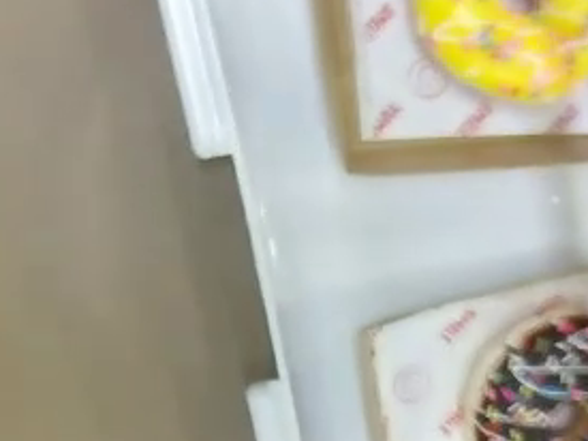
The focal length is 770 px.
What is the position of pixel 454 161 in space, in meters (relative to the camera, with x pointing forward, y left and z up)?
(0.325, -0.068, 0.026)

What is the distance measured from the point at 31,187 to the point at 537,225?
22.9 centimetres

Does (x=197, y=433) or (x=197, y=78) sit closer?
(x=197, y=78)

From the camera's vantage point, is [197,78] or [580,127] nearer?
[197,78]

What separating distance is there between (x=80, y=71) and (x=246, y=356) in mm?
147

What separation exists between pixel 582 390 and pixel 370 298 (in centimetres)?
10.3

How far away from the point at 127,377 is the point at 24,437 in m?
0.059

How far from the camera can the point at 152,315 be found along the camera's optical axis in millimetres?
338

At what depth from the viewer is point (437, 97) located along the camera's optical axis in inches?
13.26

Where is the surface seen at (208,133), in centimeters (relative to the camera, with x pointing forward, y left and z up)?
(30.6, 3.4, 3.5)

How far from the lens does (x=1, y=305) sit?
0.330 metres

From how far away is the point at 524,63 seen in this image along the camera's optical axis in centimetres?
30.7

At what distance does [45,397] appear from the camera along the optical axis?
0.336 metres

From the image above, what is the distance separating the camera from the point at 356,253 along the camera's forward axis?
33.9cm

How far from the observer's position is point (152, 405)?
0.342 metres

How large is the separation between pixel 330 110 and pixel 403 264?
75mm

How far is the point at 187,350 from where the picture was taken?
1.119 ft

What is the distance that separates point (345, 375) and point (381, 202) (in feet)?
0.259

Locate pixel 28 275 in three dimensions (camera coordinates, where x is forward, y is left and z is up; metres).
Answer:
(0.331, 0.118, -0.023)

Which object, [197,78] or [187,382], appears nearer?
[197,78]

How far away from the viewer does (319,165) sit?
33.4cm
